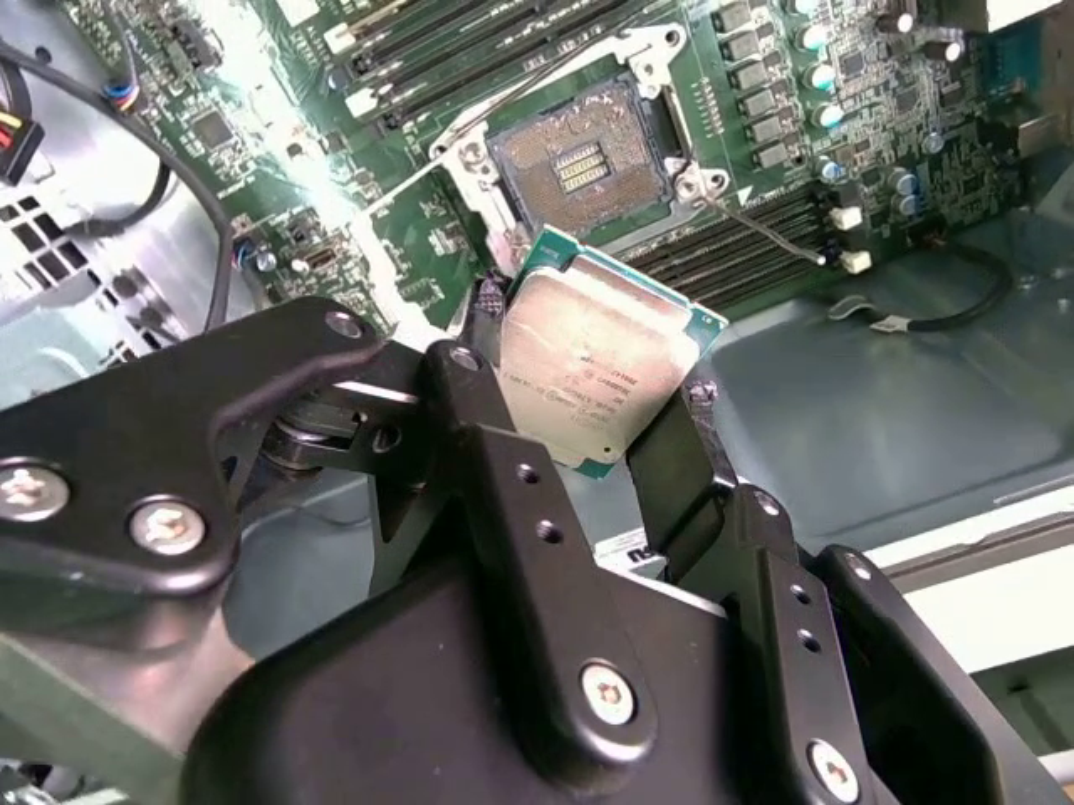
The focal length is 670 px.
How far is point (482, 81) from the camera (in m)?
0.240
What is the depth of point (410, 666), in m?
0.064
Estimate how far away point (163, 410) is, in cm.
7.4
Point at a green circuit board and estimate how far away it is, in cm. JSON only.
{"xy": [259, 88], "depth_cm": 24.2}
